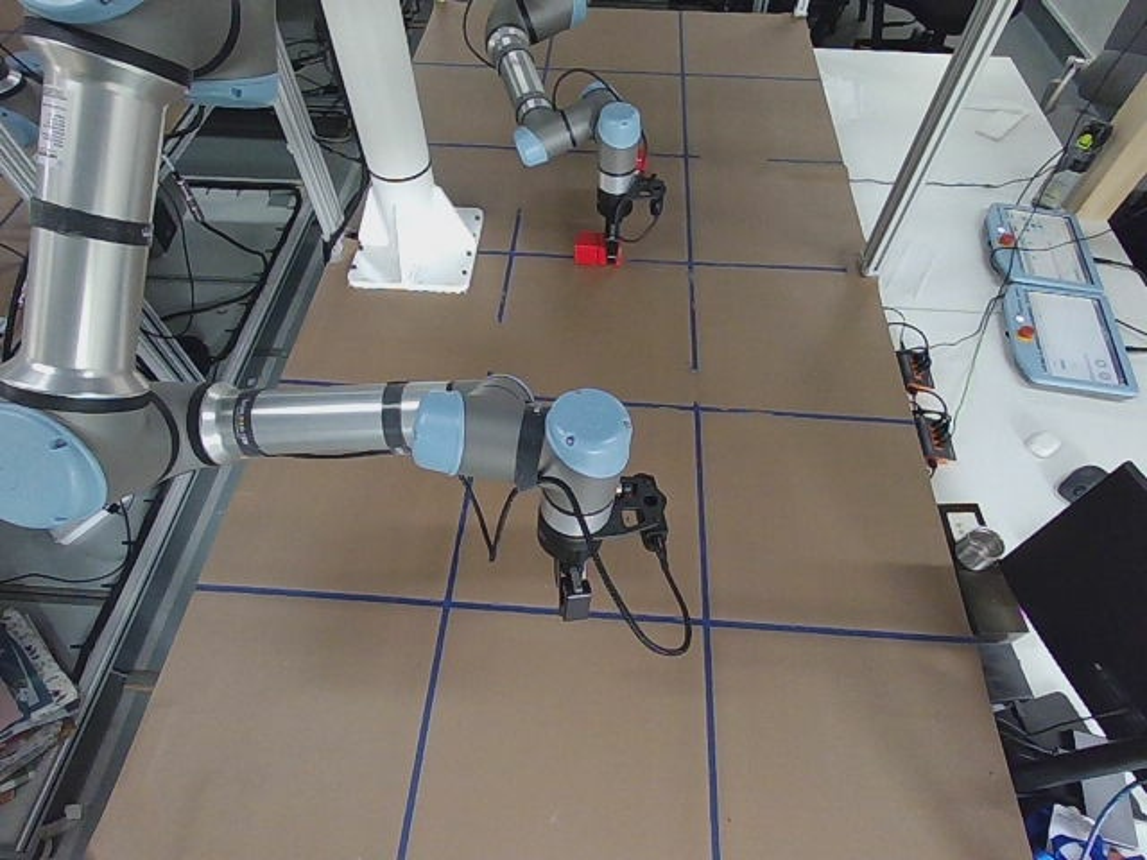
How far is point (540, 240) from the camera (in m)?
1.506
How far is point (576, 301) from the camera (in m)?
1.396
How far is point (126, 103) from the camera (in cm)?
54.3
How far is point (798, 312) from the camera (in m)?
1.382
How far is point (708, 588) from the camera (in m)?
1.038
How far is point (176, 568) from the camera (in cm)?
194.5
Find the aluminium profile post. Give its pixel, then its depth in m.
(990, 27), 1.015 m
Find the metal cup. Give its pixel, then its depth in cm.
(977, 549), 108.7 cm
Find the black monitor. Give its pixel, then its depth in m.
(1083, 576), 0.855 m
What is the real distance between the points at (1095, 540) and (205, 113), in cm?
229.1
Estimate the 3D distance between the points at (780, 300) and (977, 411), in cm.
46.0
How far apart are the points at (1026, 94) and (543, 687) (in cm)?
231.4
